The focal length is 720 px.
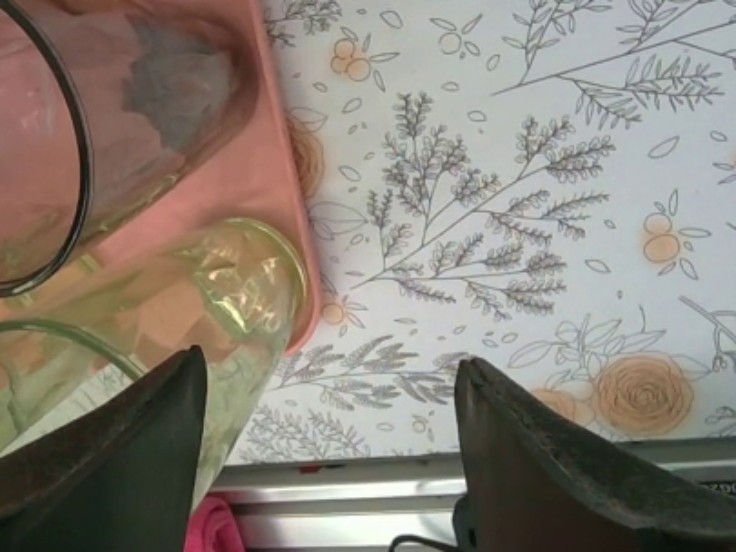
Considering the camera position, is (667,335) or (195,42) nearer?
(195,42)

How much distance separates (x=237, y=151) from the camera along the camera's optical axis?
301 mm

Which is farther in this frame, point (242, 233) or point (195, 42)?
point (242, 233)

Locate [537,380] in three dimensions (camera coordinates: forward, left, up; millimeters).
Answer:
(312, -73, -45)

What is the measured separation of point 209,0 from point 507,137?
5.08 inches

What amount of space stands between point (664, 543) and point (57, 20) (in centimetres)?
16.7

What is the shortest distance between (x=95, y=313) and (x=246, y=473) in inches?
8.01

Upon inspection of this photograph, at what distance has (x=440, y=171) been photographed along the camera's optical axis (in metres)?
0.290

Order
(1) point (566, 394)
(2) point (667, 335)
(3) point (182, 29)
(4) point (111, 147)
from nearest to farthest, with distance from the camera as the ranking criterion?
(4) point (111, 147)
(3) point (182, 29)
(2) point (667, 335)
(1) point (566, 394)

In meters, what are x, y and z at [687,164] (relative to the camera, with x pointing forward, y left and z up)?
(0.267, -0.117, 0.041)

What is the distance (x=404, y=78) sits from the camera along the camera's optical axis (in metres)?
0.280

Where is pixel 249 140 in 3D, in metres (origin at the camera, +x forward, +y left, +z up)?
(0.298, 0.050, 0.057)

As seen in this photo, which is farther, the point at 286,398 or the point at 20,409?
the point at 286,398

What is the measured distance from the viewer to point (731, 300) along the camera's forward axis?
281 millimetres

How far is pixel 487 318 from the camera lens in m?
0.307

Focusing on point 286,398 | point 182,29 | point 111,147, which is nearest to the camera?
point 111,147

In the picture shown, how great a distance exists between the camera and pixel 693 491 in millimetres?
81

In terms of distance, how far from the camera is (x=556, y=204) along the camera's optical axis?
0.283 metres

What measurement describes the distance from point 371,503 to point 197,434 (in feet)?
0.782

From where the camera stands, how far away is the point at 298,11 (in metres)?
0.280

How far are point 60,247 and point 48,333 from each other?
0.99 inches

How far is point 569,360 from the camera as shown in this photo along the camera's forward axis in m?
0.305

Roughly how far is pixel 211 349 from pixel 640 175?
17.0 centimetres
